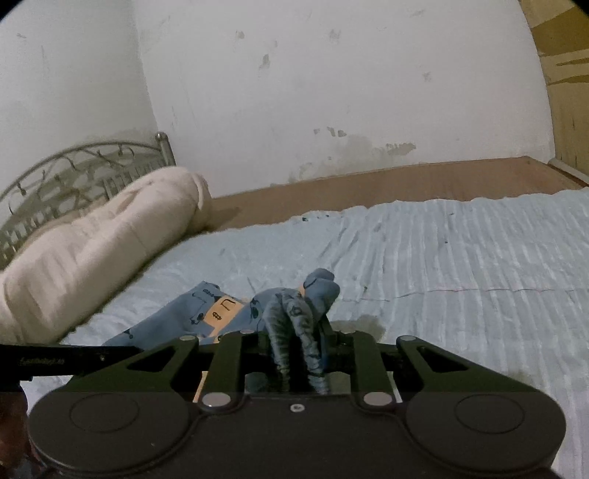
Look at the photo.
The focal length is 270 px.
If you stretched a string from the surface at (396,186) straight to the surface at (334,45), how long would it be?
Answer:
About 79.4 cm.
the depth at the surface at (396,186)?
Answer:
About 87.3 cm.
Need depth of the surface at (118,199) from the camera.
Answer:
About 89.8 cm.
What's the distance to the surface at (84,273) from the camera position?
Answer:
About 45.6 cm.
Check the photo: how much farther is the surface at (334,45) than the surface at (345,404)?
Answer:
About 97.8 cm.
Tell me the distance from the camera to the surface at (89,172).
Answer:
About 123.3 cm.
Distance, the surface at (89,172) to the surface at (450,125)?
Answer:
About 194.2 cm.
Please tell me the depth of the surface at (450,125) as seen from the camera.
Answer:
About 100.8 cm.
